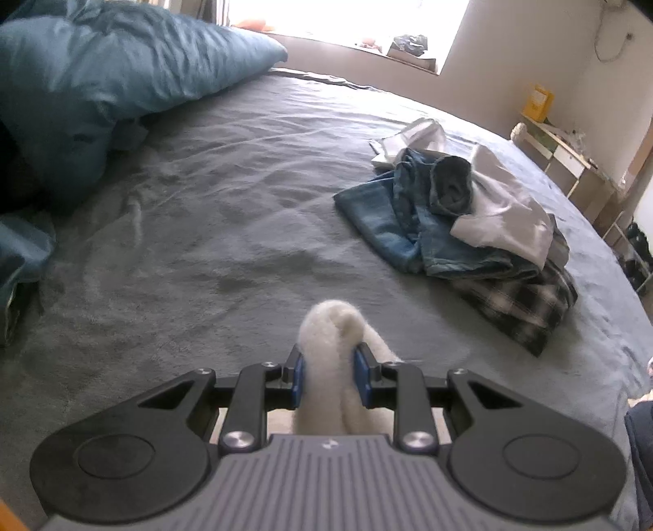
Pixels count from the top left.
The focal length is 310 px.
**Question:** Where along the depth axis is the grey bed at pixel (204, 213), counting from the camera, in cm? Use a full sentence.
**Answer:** The distance between the lens and the grey bed at pixel (204, 213) is 38.7 centimeters.

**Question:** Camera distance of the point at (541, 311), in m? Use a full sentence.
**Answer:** Seen from the camera, the point at (541, 311) lies at a depth of 0.355 meters.

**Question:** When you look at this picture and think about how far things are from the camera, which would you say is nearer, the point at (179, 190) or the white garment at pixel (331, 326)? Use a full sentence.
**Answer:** From the camera's viewpoint, the closer of the point at (179, 190) and the white garment at pixel (331, 326) is the white garment at pixel (331, 326).

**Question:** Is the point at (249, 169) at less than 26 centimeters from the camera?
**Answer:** No.

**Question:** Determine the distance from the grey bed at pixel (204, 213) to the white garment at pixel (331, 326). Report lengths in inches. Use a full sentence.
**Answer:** In the real scene, the grey bed at pixel (204, 213) and the white garment at pixel (331, 326) are separated by 12.8 inches, point to point.

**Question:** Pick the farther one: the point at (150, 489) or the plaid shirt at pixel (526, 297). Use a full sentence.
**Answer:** Seen from the camera, of the point at (150, 489) and the plaid shirt at pixel (526, 297) the further one is the plaid shirt at pixel (526, 297).

